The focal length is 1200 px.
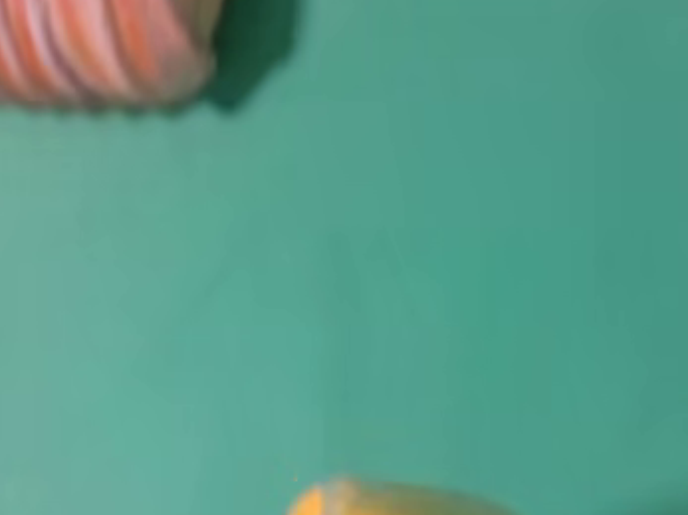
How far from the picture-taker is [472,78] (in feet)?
0.887

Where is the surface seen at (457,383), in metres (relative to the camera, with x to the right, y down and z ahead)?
(0.025, 0.028, 0.270)

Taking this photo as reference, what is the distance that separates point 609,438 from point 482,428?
1.24 inches

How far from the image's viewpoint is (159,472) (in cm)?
33.4

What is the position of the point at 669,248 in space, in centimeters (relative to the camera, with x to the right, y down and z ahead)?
(6.5, -0.2, 23.8)

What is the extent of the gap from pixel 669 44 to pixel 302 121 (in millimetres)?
98

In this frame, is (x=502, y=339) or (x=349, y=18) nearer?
(x=502, y=339)

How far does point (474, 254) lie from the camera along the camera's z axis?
0.880ft

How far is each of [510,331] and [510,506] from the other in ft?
0.126

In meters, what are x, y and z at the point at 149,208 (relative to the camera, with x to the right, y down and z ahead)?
(-0.053, -0.013, 0.338)

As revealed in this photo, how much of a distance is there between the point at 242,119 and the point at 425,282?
0.072m

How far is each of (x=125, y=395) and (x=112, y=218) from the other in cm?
5.0

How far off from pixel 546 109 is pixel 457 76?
25 millimetres

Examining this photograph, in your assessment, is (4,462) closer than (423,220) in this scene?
No

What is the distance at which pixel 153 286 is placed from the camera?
0.337 m

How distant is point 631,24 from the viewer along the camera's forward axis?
24.6 centimetres

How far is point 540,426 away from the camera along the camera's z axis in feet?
0.840

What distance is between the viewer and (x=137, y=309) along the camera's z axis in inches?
13.41

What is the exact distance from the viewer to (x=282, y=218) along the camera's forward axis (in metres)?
0.306

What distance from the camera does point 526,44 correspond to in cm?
26.2

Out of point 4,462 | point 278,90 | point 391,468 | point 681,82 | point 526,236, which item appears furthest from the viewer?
point 4,462

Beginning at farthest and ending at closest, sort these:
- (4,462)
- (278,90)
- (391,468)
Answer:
(4,462), (278,90), (391,468)

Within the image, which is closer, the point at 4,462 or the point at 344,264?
the point at 344,264
